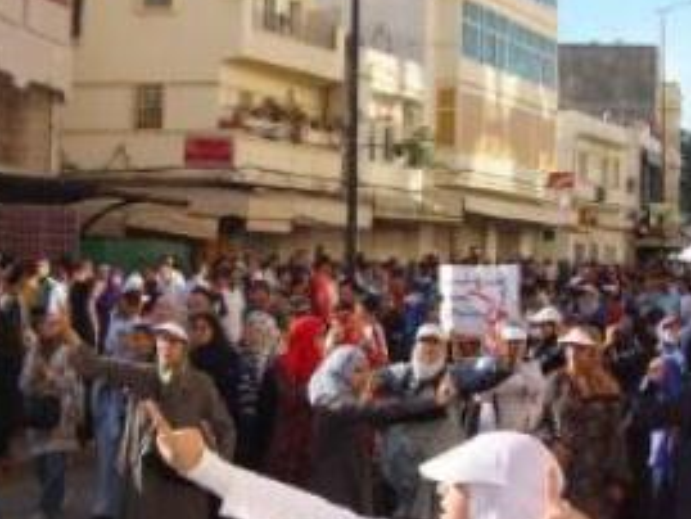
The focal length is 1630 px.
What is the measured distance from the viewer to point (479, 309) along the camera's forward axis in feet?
37.8

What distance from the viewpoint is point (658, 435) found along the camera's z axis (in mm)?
9855

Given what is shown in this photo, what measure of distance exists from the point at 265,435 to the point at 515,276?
102 inches

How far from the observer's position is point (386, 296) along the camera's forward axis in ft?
64.0

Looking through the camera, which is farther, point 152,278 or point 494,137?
point 494,137

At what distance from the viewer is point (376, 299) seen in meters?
18.9

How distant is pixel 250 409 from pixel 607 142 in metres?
58.8

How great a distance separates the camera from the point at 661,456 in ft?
31.9

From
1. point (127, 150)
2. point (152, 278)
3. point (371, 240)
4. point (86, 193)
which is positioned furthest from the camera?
point (371, 240)

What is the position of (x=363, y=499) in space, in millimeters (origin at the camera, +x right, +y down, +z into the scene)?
(94, 1261, 8547)

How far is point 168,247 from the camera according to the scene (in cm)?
2816

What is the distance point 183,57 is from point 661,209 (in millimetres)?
45703

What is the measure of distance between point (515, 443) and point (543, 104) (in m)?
54.5

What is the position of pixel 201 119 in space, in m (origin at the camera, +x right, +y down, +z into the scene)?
(-3.18, -3.09, 35.88)

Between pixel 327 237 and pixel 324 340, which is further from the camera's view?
pixel 327 237

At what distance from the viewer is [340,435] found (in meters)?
8.54

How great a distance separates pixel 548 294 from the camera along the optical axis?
72.5 ft

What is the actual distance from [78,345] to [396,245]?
39672 mm

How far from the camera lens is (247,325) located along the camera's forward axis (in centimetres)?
1342

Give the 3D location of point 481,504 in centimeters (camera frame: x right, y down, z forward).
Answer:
(33, 59, 394)

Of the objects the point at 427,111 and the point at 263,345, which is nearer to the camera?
the point at 263,345

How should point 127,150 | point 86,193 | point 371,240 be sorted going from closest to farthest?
point 86,193, point 127,150, point 371,240

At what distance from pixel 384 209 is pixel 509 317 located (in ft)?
102
